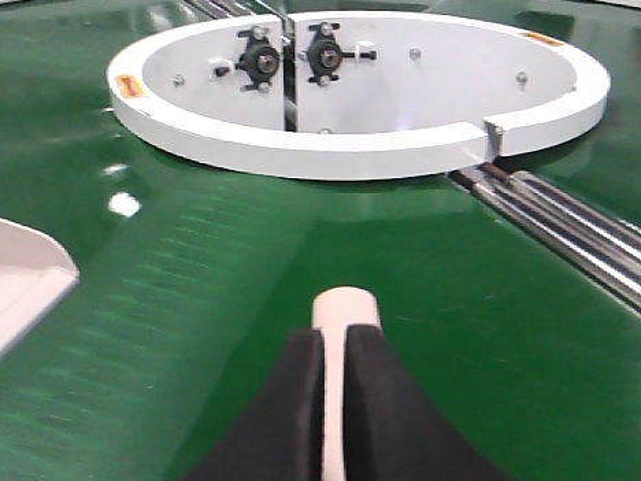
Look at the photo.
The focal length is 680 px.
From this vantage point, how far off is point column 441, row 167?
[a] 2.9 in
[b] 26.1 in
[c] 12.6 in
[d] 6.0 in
b
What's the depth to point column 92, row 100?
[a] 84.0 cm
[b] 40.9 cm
a
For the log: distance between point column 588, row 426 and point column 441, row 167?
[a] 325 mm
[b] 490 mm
a
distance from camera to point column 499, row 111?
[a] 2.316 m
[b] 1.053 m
b
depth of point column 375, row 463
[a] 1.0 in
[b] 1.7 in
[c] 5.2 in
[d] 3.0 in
d
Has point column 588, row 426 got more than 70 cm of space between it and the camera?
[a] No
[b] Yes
a
